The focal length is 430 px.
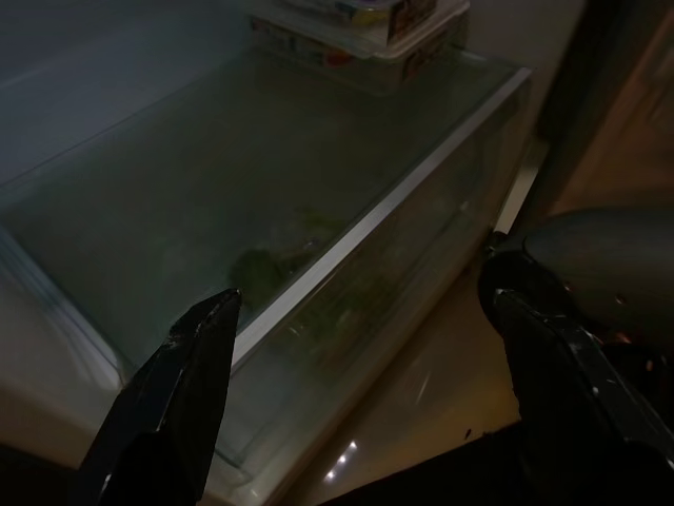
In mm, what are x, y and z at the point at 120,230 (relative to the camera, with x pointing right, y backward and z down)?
(-189, -363, -20)

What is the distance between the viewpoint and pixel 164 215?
1.239 ft

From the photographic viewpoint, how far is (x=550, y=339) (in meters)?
0.083

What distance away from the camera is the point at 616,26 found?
401mm

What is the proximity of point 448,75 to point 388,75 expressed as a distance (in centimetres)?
9.2

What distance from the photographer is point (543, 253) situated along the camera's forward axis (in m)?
0.297

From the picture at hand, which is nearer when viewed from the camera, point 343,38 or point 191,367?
point 191,367

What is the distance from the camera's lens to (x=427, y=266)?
0.607 m

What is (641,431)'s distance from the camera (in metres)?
0.064

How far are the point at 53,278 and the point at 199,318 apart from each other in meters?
0.309

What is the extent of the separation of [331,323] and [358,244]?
5.59 inches

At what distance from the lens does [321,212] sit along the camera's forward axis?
411mm

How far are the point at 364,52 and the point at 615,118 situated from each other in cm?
26.1

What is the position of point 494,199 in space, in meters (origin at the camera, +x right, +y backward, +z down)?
(0.230, -0.646, -0.082)

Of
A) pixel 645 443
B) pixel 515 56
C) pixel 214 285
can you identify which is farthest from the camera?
pixel 515 56

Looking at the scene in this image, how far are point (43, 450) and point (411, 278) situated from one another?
0.474 meters

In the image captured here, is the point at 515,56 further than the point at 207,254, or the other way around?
the point at 515,56

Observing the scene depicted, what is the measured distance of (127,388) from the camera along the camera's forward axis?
0.072 metres

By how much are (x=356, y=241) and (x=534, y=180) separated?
35.0 centimetres

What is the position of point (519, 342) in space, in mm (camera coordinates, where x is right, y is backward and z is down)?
(40, -97, 20)

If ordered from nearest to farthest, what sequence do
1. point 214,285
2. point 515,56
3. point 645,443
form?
point 645,443 → point 214,285 → point 515,56

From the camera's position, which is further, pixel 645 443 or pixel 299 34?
pixel 299 34

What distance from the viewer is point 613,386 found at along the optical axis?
7.1cm
